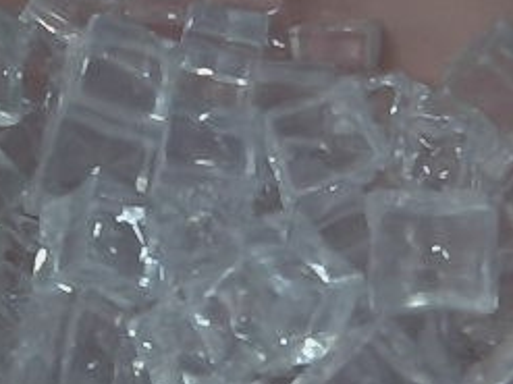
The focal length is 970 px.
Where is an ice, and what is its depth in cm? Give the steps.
Position in the image: (430, 237)
Edges: (370, 252), (495, 252)
Size in the image = 495 - 370 = 125 px
True size ~ 2.5 cm
Distance = focal length * true size / size in the image = 970 * 2.5 / 125 = 19.4 cm
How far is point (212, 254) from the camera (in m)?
0.197
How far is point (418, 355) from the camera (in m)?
0.181
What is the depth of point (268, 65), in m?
0.235
